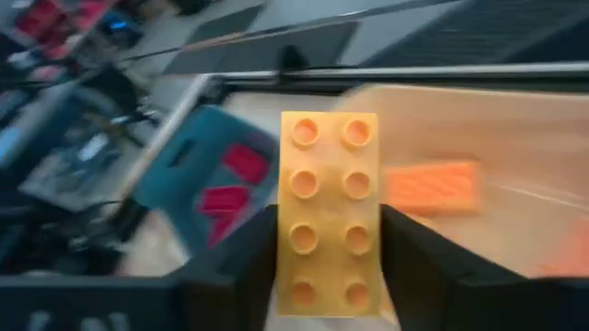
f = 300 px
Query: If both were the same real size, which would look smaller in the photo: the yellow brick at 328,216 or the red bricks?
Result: The red bricks.
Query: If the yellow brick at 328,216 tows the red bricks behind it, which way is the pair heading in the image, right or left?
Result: Right.
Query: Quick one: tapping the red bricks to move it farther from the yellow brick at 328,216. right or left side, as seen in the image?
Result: Right.
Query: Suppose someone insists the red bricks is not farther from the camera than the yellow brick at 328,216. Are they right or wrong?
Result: Wrong.
